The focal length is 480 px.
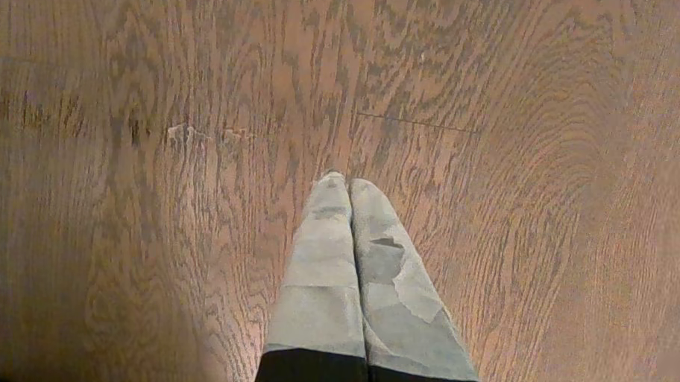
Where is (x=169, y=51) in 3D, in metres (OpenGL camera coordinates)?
(-0.175, 0.144, -0.486)

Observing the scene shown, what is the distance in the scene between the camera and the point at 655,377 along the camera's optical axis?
60.4 cm

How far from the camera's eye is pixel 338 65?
0.506m

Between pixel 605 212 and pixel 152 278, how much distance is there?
521 millimetres

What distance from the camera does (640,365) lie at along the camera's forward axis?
600mm

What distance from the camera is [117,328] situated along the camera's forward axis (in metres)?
0.535

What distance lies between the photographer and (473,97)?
0.525 m

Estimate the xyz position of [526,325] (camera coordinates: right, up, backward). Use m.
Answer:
(0.220, -0.161, -0.578)

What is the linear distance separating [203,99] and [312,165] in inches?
5.30

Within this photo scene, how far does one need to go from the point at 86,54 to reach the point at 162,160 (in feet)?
0.430

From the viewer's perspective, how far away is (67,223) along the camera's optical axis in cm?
50.7

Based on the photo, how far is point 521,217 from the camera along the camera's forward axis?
1.817ft

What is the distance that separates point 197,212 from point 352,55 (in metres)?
0.236

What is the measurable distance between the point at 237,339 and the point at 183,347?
66mm

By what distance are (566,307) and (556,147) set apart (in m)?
0.192

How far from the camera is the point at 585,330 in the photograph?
0.586 meters

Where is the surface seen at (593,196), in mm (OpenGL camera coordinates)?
(283, -8, -557)

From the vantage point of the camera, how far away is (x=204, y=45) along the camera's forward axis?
48.8 centimetres
